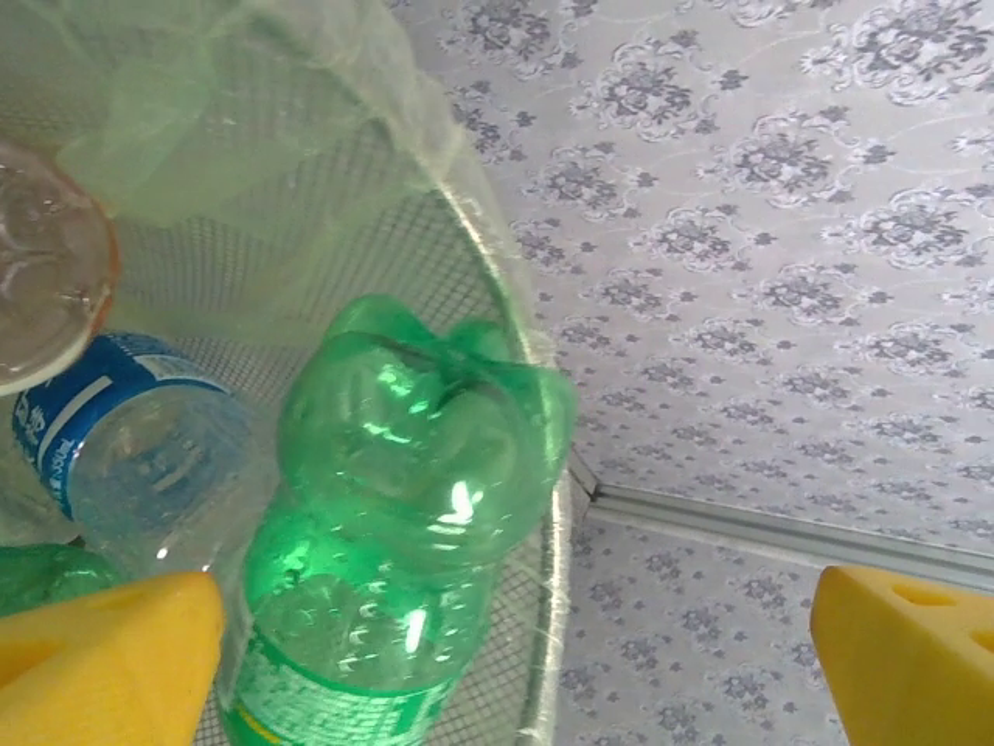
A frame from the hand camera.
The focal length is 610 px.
(1) Work out how much the end effector should move sideways and vertically to point at the green plastic bottle at x=423, y=449. Measure in cm.
Solution: 1.7cm to the left, 1.0cm up
(2) Tell me the along-axis distance from the gripper's tips to the green plastic bottle at x=423, y=449. Measure in cm.
Solution: 2.8cm
